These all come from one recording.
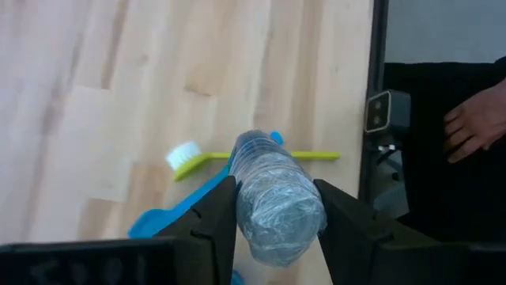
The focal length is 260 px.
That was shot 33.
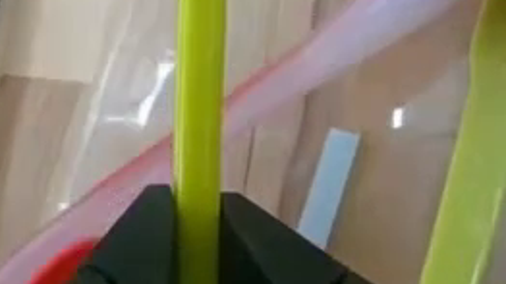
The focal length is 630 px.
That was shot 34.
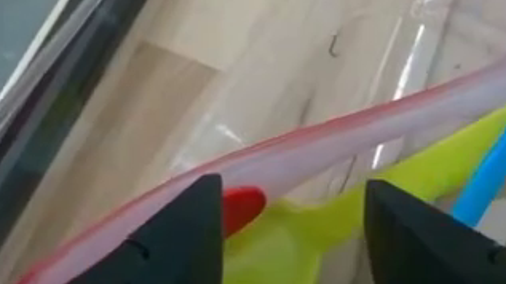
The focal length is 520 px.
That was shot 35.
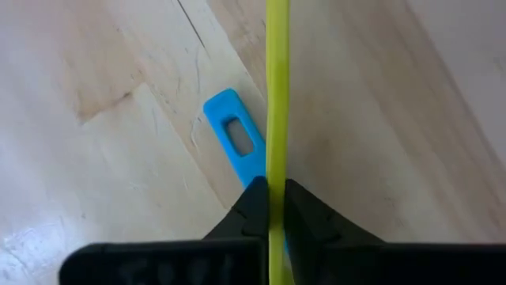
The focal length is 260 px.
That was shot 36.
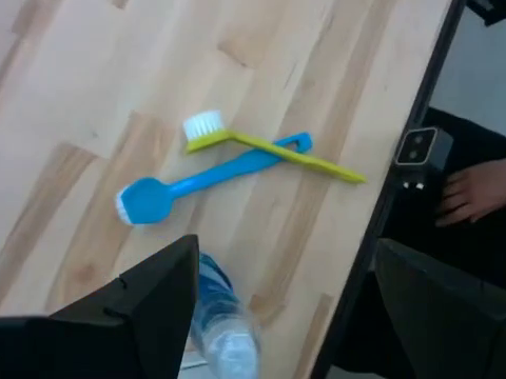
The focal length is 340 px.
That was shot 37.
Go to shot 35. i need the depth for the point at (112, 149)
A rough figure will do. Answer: approx. 24 centimeters
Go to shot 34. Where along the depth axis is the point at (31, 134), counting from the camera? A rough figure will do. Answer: approx. 27 centimeters
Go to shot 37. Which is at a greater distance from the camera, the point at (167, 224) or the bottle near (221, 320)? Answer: the point at (167, 224)
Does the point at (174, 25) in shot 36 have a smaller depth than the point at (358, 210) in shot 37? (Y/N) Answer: Y
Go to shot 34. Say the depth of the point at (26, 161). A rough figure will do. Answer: approx. 26 centimeters
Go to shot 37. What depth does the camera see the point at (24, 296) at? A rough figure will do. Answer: approx. 30 centimeters
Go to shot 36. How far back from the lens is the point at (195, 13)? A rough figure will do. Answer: approx. 14 centimeters
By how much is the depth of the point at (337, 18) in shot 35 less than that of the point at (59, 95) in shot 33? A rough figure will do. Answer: 8 centimeters
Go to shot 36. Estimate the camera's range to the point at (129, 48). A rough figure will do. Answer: approx. 14 centimeters
